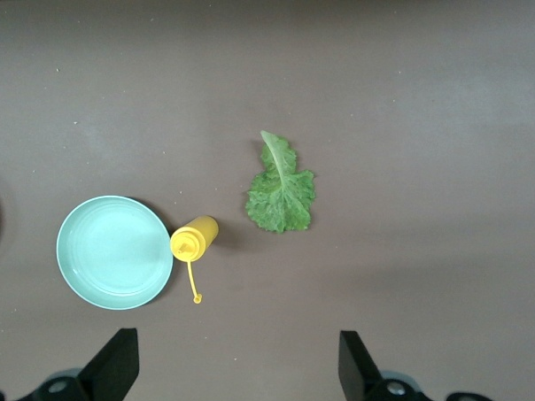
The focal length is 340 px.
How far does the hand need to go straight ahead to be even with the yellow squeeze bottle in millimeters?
279
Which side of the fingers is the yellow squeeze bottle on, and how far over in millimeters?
79 to the left
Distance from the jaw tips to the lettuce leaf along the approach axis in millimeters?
412
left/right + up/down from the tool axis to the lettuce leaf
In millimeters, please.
42 to the right and 45 up
